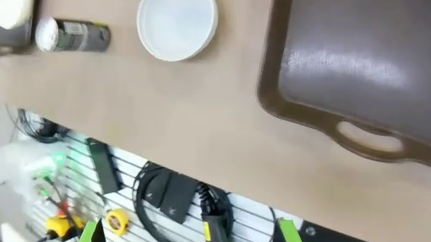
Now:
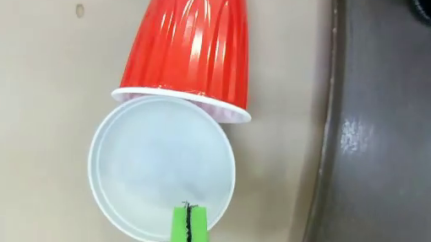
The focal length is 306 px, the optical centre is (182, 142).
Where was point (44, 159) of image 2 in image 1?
[115, 27]
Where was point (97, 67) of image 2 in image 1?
out of view
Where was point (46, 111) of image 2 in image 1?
out of view
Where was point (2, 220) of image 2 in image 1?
[81, 73]
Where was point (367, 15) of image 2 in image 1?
out of view
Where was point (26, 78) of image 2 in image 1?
out of view
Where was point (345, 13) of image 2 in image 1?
out of view
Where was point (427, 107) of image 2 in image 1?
out of view
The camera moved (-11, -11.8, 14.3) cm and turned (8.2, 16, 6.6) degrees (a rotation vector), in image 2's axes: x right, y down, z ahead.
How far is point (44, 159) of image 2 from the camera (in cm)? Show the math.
In image 1: (115, 27)
Lens distortion: too large to triangulate
Depth by eye: about 29.6 cm
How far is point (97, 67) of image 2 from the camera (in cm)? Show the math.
In image 1: out of view, so can't triangulate
Depth by eye: about 27.2 cm
